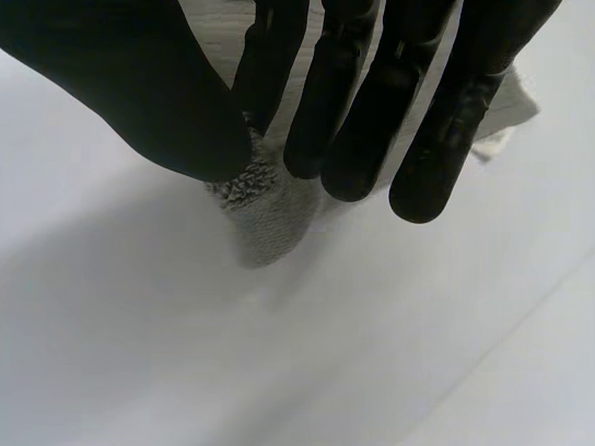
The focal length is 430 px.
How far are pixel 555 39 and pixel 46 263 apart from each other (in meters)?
0.488

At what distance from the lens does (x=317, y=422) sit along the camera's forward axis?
0.228 metres

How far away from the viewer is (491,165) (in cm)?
33.7

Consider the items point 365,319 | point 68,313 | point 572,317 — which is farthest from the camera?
point 572,317

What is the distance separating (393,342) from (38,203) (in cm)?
20.2

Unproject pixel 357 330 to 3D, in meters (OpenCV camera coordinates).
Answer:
(0.034, 0.061, 0.249)

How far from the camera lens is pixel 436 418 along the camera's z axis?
26.3 centimetres

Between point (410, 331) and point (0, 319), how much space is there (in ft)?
0.701

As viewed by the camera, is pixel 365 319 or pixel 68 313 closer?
pixel 68 313

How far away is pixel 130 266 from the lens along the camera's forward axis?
0.658 feet

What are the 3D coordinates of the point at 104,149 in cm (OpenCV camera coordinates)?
(-9.4, -3.6, 20.6)

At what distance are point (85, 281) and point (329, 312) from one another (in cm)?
12.7

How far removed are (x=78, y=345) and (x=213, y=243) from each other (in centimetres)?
7.6

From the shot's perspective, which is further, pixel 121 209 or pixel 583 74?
pixel 583 74

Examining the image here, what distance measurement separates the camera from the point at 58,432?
17.7 centimetres

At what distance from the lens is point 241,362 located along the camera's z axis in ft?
0.707

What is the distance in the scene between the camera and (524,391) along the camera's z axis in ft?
0.984

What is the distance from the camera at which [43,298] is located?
18.3cm

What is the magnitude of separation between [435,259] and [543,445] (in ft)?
0.488

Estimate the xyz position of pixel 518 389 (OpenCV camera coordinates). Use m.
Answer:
(0.151, 0.114, 0.298)

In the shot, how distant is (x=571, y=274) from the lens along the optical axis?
34.9 centimetres

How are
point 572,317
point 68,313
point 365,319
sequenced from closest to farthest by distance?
point 68,313 < point 365,319 < point 572,317
